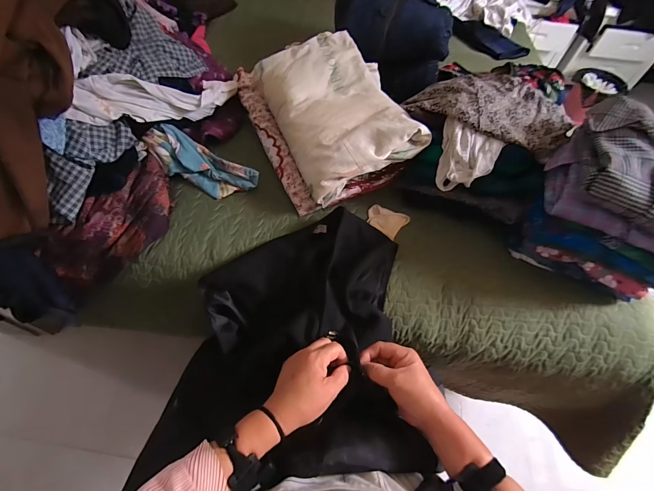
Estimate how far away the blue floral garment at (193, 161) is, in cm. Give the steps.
Edge pixels: (147, 133), (251, 189)
Physical size ≈ 25.1 cm
Apparent size = √((251 - 147)² + (189 - 133)²) = 118 px
Focal length ≈ 320 px
Depth = focal length · physical size / apparent size = 320 · 25.1 / 118 = 68.1 cm
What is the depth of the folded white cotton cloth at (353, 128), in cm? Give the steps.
Edge pixels: (302, 42), (376, 170)
Physical size ≈ 32.7 cm
Apparent size = √((376 - 302)² + (170 - 42)²) = 148 px
Depth = focal length · physical size / apparent size = 320 · 32.7 / 148 = 70.7 cm
